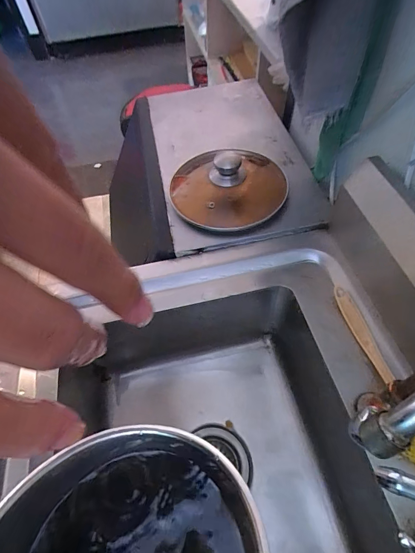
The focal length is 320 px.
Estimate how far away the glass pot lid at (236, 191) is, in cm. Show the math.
Edge pixels: (169, 191), (288, 191)
Real size ~ 18.5 cm
Apparent size = 288 - 169 = 119 px
Depth = focal length * real size / apparent size = 320 * 18.5 / 119 = 49.7 cm
